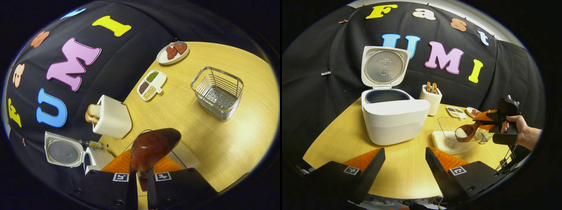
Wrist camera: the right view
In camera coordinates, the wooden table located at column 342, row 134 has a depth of 10.8in.
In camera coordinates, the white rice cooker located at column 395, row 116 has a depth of 9.6in.
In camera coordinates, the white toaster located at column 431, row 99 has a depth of 21.3in.
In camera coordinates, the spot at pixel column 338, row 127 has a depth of 11.6in.
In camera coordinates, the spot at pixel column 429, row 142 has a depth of 15.4in.
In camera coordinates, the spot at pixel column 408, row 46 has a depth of 25.0in.
